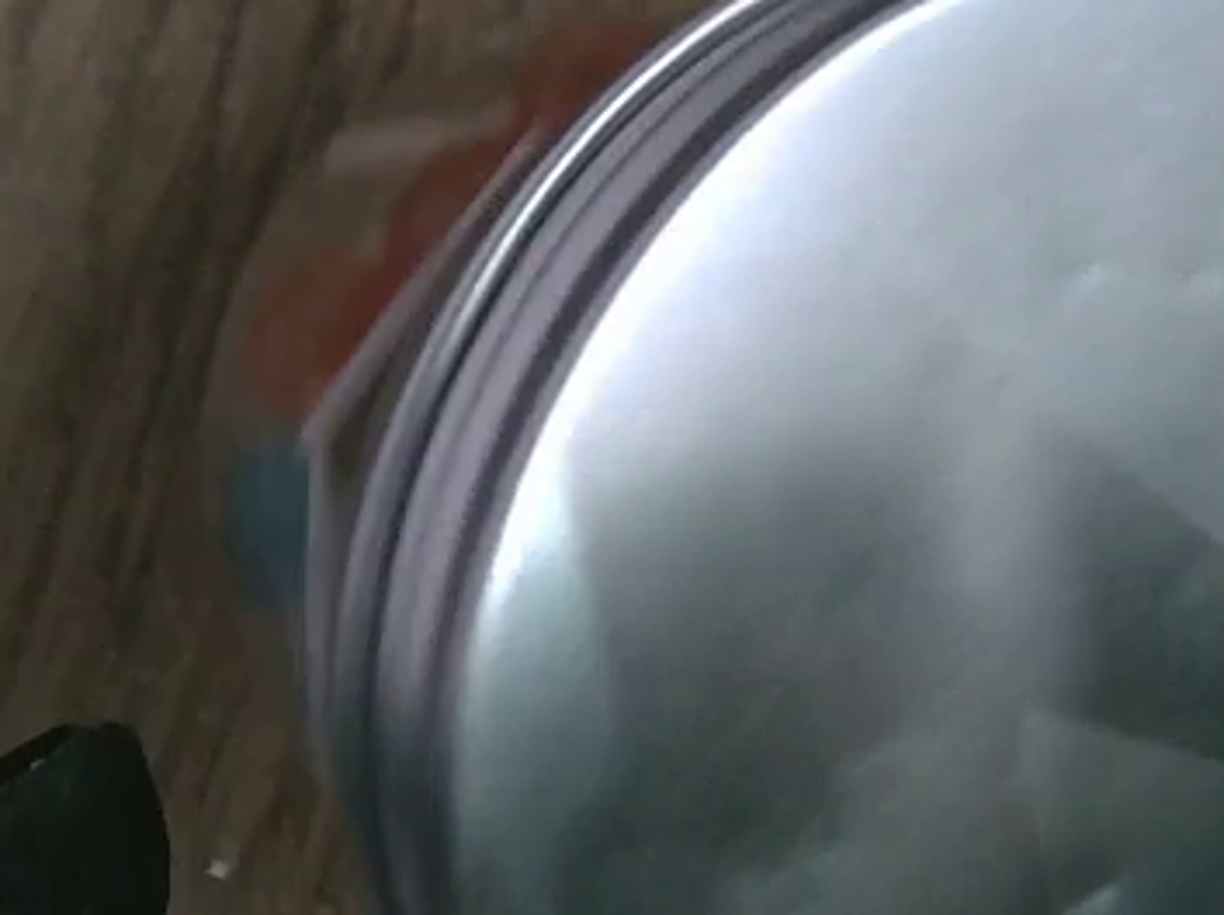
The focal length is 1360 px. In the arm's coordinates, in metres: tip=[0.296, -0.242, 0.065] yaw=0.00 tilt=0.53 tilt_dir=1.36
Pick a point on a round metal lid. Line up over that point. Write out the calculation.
Round metal lid: pixel (1010, 549)
Going straight down, the gripper lands at: (789, 804)
Offset right in the image ≈ 0.011 m
Offset up in the image ≈ 0.020 m
Image right, in the arm's axes = (cos(yaw), sin(yaw)) = (cos(0.00), sin(0.00)) = (1.000, 0.000)
Image up, in the arm's axes = (-sin(yaw), cos(yaw)) = (0.000, 1.000)
Move = offset right · image right + offset up · image up = 0.011 · (1.000, 0.000) + 0.020 · (0.000, 1.000) = (0.011, 0.020) m
Goal = tip + move = (0.296, -0.242) + (0.011, 0.020) = (0.307, -0.222) m
Distance to move = √(0.011² + 0.020²) = 0.023 m
Lined up already (within 0.02 m)? 0.023 ≥ 0.02, so no
